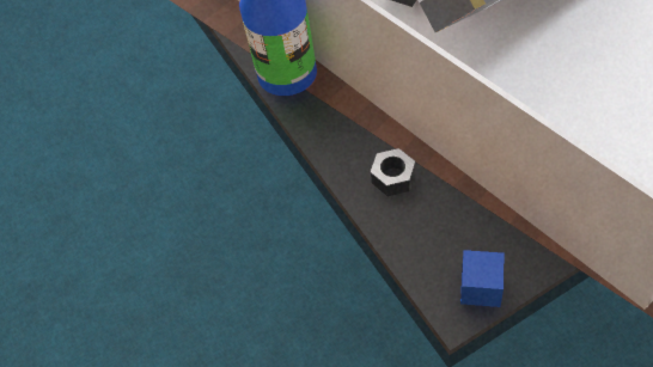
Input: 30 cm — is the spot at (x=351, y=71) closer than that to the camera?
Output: no
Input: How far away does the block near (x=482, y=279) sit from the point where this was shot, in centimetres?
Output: about 56.1 cm
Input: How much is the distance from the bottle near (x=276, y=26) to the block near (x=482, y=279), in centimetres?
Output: about 25.9 cm
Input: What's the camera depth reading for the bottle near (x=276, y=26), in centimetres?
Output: about 64.1 cm
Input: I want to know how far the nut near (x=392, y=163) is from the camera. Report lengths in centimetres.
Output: about 65.1 cm
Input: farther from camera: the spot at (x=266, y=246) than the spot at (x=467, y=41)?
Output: yes
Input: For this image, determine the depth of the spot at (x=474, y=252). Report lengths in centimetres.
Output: about 57.3 cm
